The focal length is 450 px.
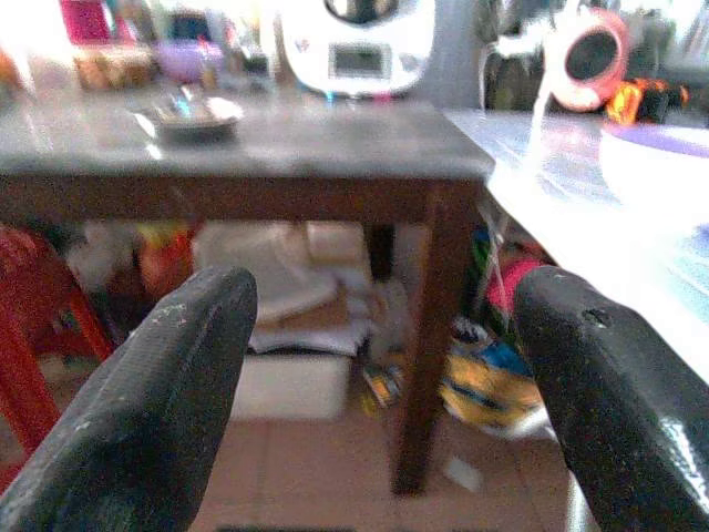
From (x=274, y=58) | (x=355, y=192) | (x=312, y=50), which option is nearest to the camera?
(x=355, y=192)

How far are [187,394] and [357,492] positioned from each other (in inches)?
38.22

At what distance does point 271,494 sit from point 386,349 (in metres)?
0.388

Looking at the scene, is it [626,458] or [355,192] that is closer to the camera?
[626,458]

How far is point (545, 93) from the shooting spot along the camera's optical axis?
2.696ft

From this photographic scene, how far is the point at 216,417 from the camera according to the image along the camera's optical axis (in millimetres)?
78

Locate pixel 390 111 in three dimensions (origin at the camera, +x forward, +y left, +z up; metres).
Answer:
(0.767, -0.055, 0.260)

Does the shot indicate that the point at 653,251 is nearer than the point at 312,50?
Yes

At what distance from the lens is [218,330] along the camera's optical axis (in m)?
0.077

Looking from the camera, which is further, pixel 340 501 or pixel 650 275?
pixel 340 501

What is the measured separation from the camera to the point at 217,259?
44.01 inches

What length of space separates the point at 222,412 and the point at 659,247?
353mm

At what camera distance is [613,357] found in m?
0.067

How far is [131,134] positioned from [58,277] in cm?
42.0

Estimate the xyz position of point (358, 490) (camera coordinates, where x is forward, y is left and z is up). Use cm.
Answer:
(92.6, 0.0, -46.7)

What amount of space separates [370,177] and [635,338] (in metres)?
0.482

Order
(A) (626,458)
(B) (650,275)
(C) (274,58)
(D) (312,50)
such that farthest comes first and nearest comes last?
(C) (274,58)
(D) (312,50)
(B) (650,275)
(A) (626,458)

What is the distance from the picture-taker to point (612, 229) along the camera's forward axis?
359 mm

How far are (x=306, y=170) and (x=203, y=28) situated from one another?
28.08 inches

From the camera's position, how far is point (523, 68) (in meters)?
0.893

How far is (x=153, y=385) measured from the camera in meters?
0.060

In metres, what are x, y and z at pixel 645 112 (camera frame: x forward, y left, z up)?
(0.760, -0.486, 0.257)

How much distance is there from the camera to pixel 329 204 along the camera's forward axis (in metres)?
0.558
